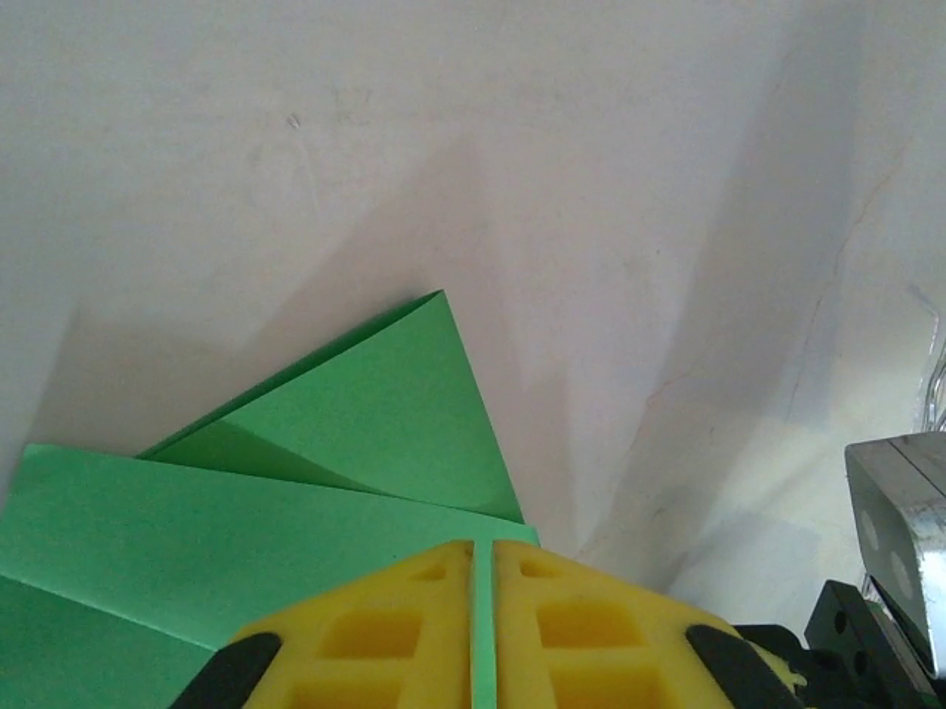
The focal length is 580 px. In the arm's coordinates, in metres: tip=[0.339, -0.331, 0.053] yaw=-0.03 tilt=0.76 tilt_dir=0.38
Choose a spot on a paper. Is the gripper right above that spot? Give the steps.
Paper: pixel (297, 504)
Where the gripper would land: (383, 510)
Offset right in the image ≈ -0.017 m
Offset up in the image ≈ 0.006 m
Image right, in the arm's axes = (cos(yaw), sin(yaw)) = (cos(-0.03), sin(-0.03)) = (1.000, -0.030)
Image up, in the arm's axes = (-sin(yaw), cos(yaw)) = (0.030, 1.000)
Move = offset right × image right + offset up × image up = -0.017 × (1.000, -0.030) + 0.006 × (0.030, 1.000) = (-0.017, 0.007) m
Target = tip + move = (0.339, -0.331) + (-0.017, 0.007) = (0.322, -0.324) m
Length of the move = √((-0.017)² + 0.007²) = 0.018 m
Lined up (within 0.02 m)? 0.018 < 0.02, so yes
